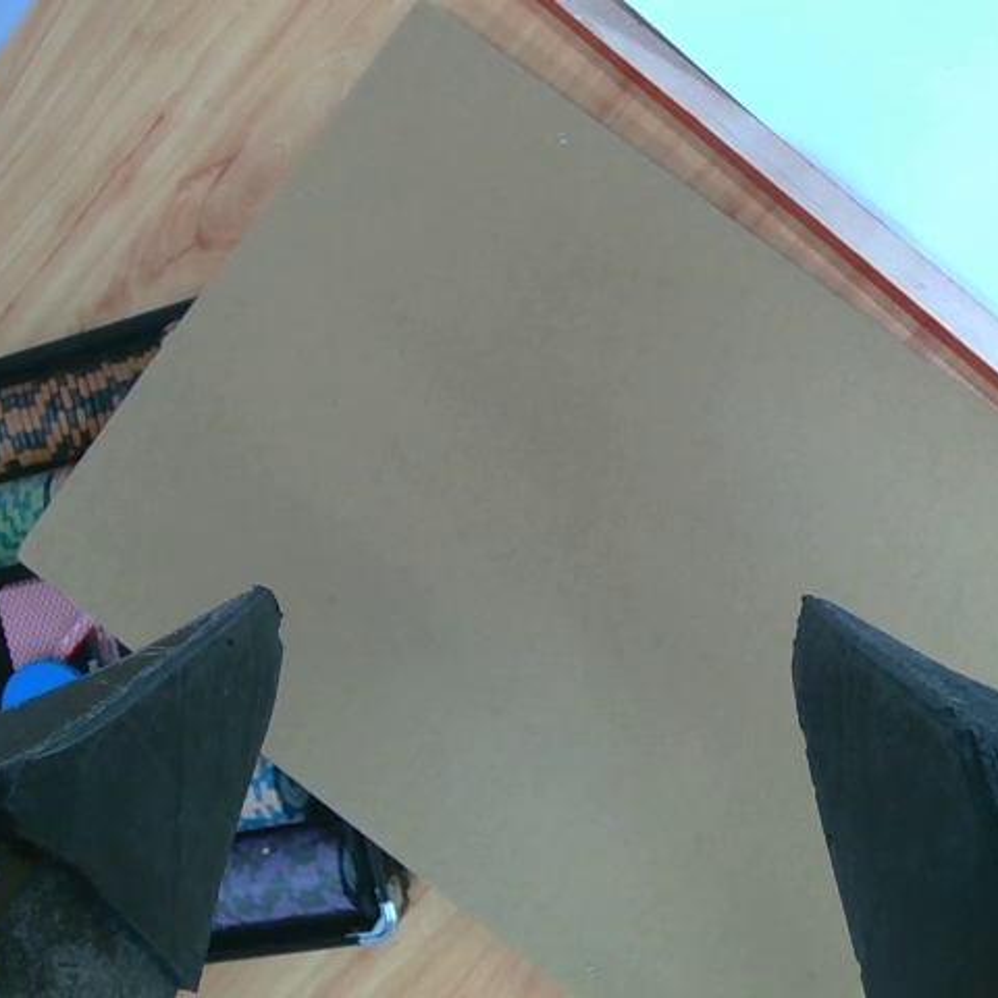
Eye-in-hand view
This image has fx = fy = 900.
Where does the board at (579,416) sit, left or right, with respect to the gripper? right
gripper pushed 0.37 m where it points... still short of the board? no
